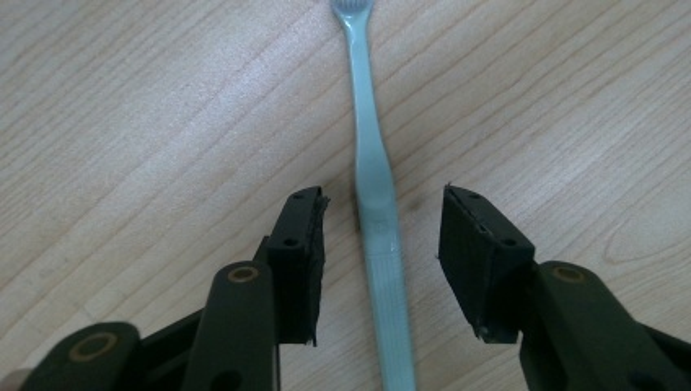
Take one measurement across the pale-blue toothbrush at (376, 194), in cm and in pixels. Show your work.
Actual size ≈ 1.3 cm
Opposite edges: (357, 197), (395, 192)
Size in the image = √((395 - 357)² + (197 - 192)²) = 38 px
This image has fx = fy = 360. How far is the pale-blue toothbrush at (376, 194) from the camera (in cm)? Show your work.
Distance from the camera = focal length · actual size / size in the image = 360 · 1.3 / 38 = 12.3 cm
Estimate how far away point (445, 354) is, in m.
0.14
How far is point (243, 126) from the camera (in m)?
0.11
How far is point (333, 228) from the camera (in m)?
0.12
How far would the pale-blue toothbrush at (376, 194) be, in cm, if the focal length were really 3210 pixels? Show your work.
Distance from the camera = focal length · actual size / size in the image = 3210 · 1.3 / 38 = 109.8 cm
